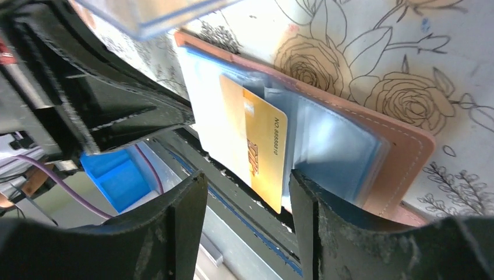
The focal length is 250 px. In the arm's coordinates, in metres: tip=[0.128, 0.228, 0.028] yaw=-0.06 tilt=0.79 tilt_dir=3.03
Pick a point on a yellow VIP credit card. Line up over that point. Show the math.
Yellow VIP credit card: at (266, 122)
Spot straight below the gripper: (264, 160)
Error right in the image ≈ -0.002 m
Error up in the image ≈ 0.029 m
Image right, in the arm's axes = (cos(yaw), sin(yaw)) = (cos(-0.06), sin(-0.06)) = (0.998, -0.060)
Image up, in the arm's axes = (-sin(yaw), cos(yaw)) = (0.060, 0.998)
Move = error right × image right + error up × image up = -0.002 × (0.998, -0.060) + 0.029 × (0.060, 0.998) = (0.000, 0.029) m
New position = tip + move = (0.128, 0.228) + (0.000, 0.029) = (0.128, 0.257) m
Length of the move = √(0.000² + 0.029²) = 0.029 m
Already lined up (within 0.02 m)? 0.029 ≥ 0.02, so no
